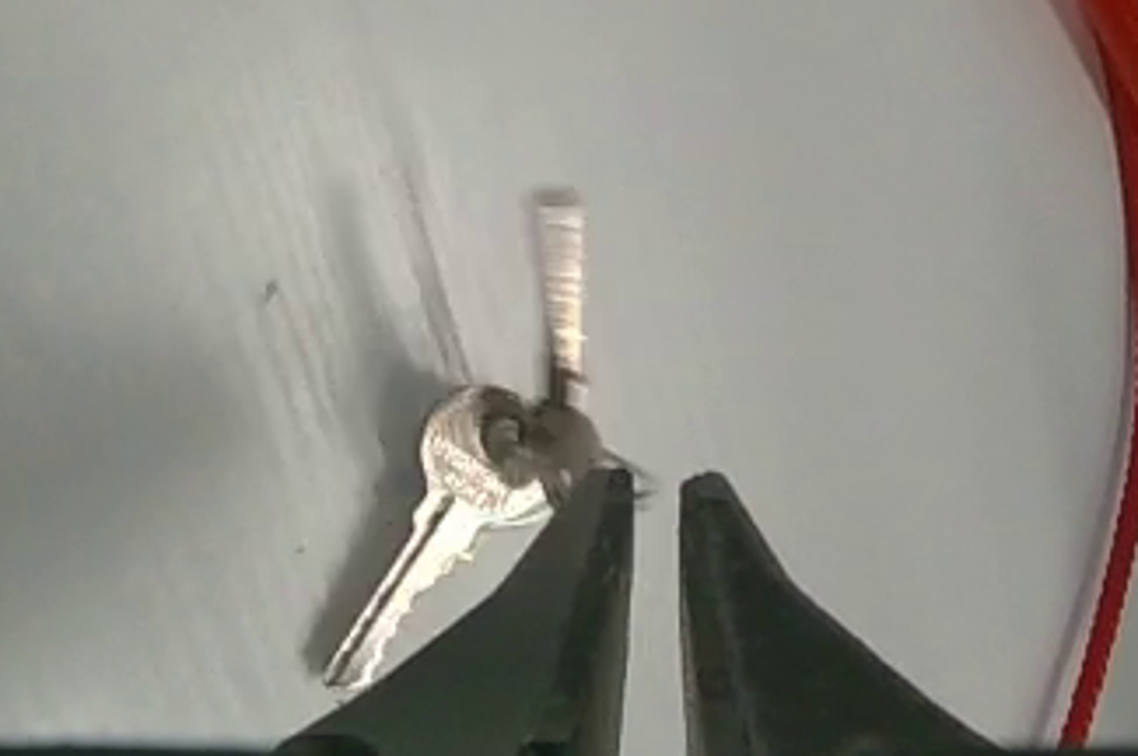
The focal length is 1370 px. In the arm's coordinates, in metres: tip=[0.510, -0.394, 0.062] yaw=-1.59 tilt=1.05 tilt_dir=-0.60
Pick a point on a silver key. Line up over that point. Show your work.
Silver key: pixel (474, 495)
Going straight down, the gripper lands at: (425, 443)
Error right in the picture ≈ 0.007 m
Error up in the picture ≈ -0.008 m
Picture right, in the arm's axes = (cos(yaw), sin(yaw)) = (cos(-1.59), sin(-1.59)) = (-0.019, -1.000)
Picture up, in the arm's axes = (-sin(yaw), cos(yaw)) = (1.000, -0.019)
Move = error right · picture right + error up · picture up = 0.007 · (-0.019, -1.000) + (-0.008) · (1.000, -0.019) = (-0.008, -0.007) m
Target = tip + move = (0.510, -0.394) + (-0.008, -0.007) = (0.502, -0.401) m
Distance to move = √((-0.008)² + (-0.007)²) = 0.011 m
Lined up before moving (within 0.02 m)? 0.011 < 0.02, so yes
